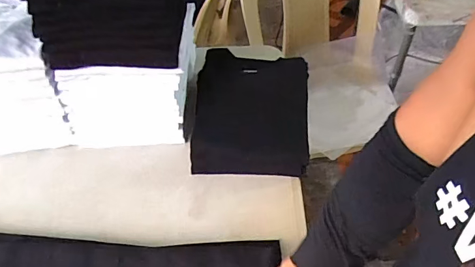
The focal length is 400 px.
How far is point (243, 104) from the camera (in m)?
0.74
